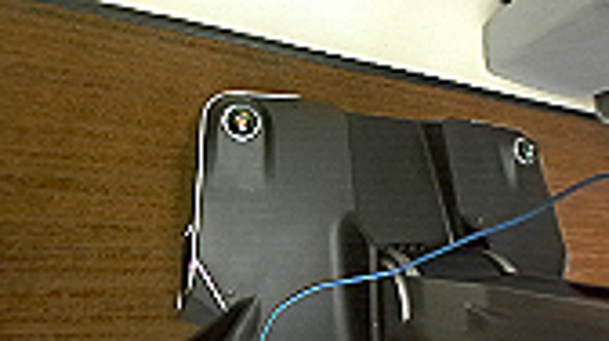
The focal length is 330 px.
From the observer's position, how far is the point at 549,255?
60.5 cm

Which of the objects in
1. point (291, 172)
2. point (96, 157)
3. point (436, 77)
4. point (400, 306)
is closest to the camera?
point (400, 306)

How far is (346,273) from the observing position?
0.451 meters

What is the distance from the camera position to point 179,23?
0.764 metres

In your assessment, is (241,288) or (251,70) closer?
(241,288)

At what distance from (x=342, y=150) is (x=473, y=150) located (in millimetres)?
267

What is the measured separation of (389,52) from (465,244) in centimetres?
60.1

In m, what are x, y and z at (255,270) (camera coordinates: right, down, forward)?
(-0.064, 0.131, 0.432)

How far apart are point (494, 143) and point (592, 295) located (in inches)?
14.89

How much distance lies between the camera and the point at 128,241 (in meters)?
0.635

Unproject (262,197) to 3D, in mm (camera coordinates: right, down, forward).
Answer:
(-58, 38, 465)

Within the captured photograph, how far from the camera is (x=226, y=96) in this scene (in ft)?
1.590

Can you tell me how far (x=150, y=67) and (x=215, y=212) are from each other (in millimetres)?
449

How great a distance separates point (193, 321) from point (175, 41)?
0.594 metres

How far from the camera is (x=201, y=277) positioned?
1.360ft

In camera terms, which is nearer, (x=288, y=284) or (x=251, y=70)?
(x=288, y=284)

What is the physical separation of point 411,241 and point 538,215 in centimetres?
27.6

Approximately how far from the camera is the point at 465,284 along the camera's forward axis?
33.9cm

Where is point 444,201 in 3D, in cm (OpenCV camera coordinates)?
(24.8, 5.5, 58.3)

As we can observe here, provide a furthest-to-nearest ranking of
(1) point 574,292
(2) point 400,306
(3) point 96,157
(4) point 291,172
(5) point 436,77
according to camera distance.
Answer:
1. (5) point 436,77
2. (3) point 96,157
3. (4) point 291,172
4. (2) point 400,306
5. (1) point 574,292

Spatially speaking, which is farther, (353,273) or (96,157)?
(96,157)

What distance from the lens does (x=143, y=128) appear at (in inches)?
27.23

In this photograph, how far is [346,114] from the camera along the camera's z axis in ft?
1.915
